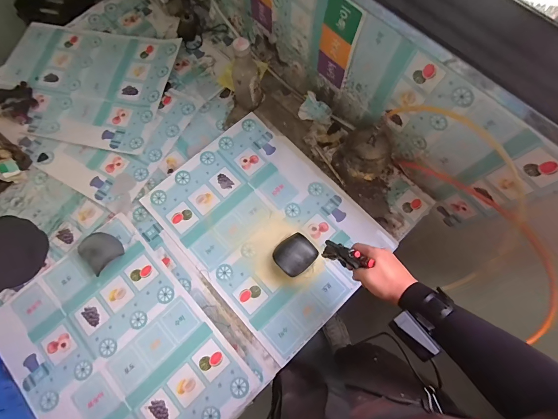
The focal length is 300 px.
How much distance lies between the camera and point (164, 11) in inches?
40.99

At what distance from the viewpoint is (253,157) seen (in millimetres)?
832

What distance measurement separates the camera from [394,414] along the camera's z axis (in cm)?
37.2

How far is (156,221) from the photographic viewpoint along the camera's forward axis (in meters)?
0.779

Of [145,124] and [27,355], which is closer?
[27,355]

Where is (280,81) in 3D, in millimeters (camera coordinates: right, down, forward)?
(6, -384, 909)

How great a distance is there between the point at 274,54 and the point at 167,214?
56.2 cm

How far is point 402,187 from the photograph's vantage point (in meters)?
0.806

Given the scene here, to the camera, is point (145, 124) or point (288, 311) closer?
point (288, 311)

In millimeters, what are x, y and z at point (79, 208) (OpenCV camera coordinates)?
(-528, -2, 800)

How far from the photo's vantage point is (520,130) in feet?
1.692

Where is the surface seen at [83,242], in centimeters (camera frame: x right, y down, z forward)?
(-47.5, 8.0, 73.2)

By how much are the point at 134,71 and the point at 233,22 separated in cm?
34.5

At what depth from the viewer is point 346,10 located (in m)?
0.611

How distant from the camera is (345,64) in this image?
2.338 feet

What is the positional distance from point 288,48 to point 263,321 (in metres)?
0.732

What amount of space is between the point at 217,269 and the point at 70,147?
0.562 meters

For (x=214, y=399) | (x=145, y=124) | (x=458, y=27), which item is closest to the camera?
(x=458, y=27)

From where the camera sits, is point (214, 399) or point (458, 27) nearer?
point (458, 27)

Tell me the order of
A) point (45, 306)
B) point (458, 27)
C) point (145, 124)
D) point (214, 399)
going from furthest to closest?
point (145, 124) → point (45, 306) → point (214, 399) → point (458, 27)

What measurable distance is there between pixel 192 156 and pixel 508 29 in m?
0.716

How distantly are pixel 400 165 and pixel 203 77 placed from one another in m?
0.641

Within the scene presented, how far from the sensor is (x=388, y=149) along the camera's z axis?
0.711 meters
